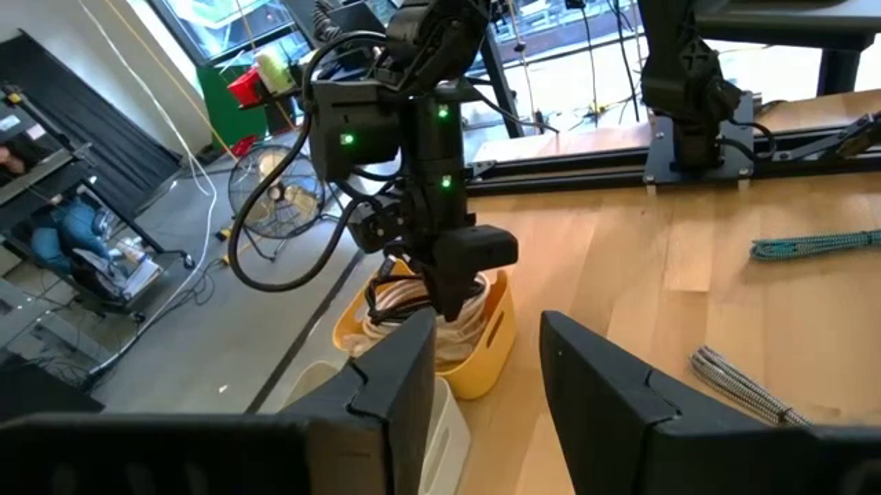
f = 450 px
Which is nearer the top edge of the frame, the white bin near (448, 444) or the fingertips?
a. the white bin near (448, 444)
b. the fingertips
b.
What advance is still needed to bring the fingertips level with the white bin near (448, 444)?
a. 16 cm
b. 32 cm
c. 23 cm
c.
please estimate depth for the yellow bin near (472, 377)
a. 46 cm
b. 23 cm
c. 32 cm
a.
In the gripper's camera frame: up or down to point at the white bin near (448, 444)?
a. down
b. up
a.
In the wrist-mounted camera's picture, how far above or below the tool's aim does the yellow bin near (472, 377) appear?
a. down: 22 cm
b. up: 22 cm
a.
